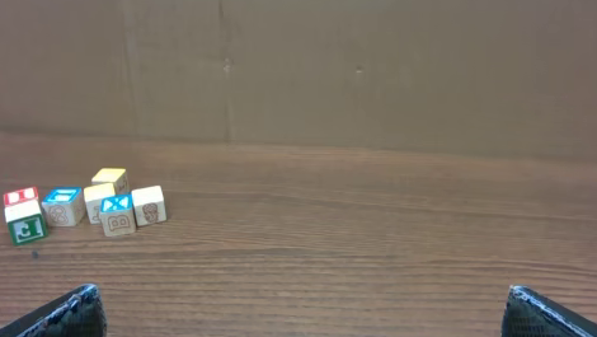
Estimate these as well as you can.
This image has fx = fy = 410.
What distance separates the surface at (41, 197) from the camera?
About 496 millimetres.
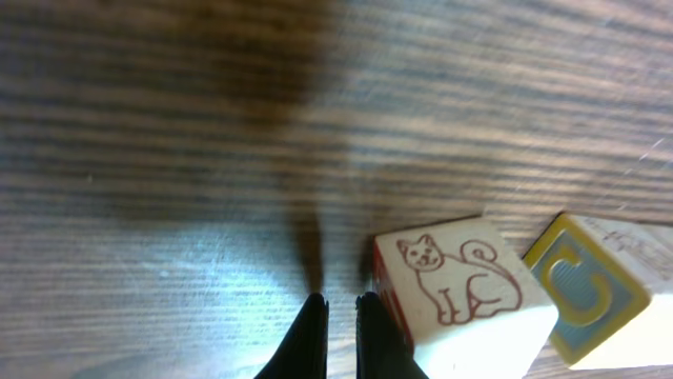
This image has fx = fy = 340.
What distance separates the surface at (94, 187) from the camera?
About 66 millimetres.
